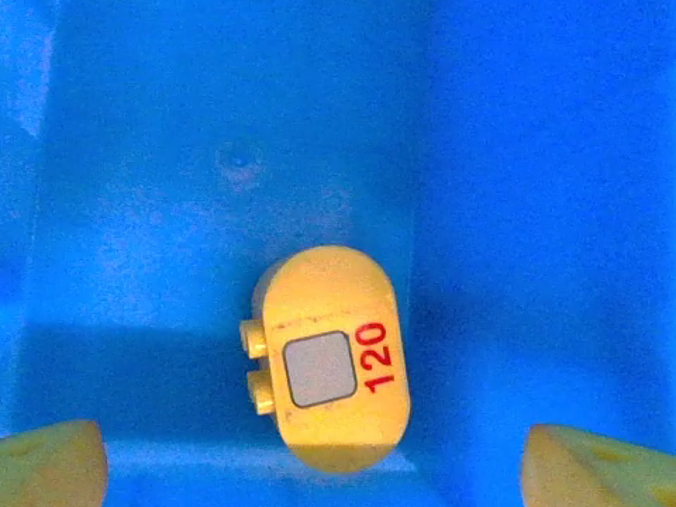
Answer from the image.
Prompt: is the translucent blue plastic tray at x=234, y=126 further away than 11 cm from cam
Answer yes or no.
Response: Yes.

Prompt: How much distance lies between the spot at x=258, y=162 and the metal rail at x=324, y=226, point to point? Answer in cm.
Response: Metal rail not found.

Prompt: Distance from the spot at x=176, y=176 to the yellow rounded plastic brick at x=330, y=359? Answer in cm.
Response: 7.6 cm.

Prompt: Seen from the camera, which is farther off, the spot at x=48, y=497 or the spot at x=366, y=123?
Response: The spot at x=366, y=123.

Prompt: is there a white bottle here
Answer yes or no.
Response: No.

